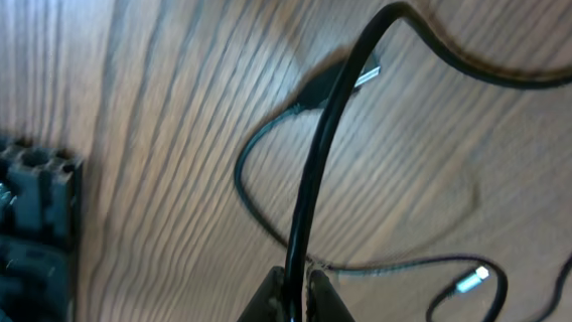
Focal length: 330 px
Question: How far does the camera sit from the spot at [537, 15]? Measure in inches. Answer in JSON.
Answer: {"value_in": 5.4}

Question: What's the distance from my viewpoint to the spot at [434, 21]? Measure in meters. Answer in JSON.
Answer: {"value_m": 0.140}

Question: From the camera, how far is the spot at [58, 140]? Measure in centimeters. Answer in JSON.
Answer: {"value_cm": 18.6}

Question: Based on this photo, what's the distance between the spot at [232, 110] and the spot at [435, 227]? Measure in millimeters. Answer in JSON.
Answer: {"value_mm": 161}

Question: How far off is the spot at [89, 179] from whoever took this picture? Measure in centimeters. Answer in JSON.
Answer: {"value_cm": 20.4}

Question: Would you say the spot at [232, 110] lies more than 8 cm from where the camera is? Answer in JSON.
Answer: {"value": true}

